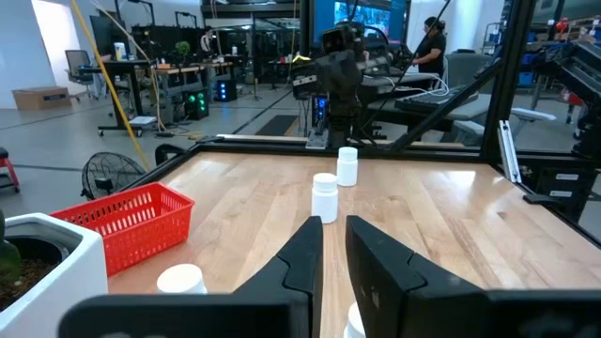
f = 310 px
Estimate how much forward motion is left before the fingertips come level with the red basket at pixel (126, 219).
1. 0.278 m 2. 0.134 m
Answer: 1
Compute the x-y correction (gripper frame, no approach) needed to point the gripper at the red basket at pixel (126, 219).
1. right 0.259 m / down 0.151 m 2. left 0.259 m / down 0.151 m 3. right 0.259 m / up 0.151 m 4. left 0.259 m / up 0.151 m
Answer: 2
